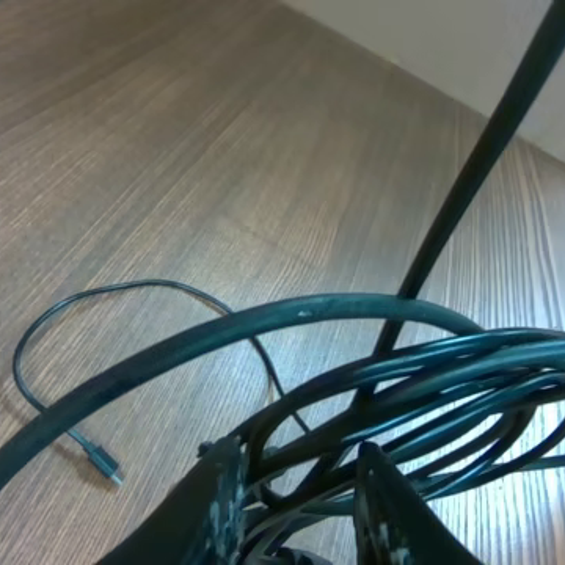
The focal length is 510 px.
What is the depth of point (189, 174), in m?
0.44
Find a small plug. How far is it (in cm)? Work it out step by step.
Location: (99, 455)
Opposite edges: (92, 450), (122, 480)
Size in pixels = √((122 - 92)² + (480 - 450)²) = 42 px
Real size ≈ 2.3 cm
Depth = focal length × real size / size in pixels = 510 × 2.3 / 42 = 27.9 cm
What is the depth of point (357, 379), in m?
0.10
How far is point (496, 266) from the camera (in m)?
0.55
